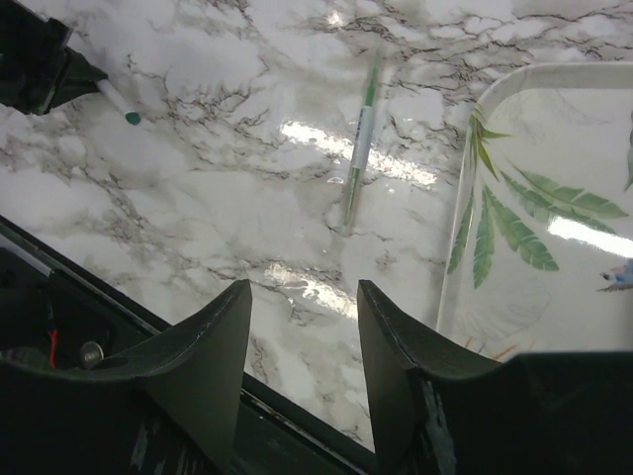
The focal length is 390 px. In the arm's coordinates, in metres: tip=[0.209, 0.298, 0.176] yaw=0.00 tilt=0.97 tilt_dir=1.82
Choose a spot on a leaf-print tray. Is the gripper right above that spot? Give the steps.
Leaf-print tray: pixel (465, 198)
Going straight down, the gripper lands at: (382, 275)
Gap right in the image ≈ 0.063 m
Gap up in the image ≈ 0.054 m
Image right, in the arm's axes = (cos(yaw), sin(yaw)) = (cos(0.00), sin(0.00)) = (1.000, 0.000)
Image up, in the arm's axes = (-sin(yaw), cos(yaw)) = (0.000, 1.000)
Move = gap right × image right + gap up × image up = 0.063 × (1.000, 0.000) + 0.054 × (0.000, 1.000) = (0.063, 0.054) m
Target = tip + move = (0.209, 0.298) + (0.063, 0.054) = (0.272, 0.352) m
Distance to move = √(0.063² + 0.054²) = 0.083 m
Lined up (within 0.02 m)? 0.083 ≥ 0.02, so no
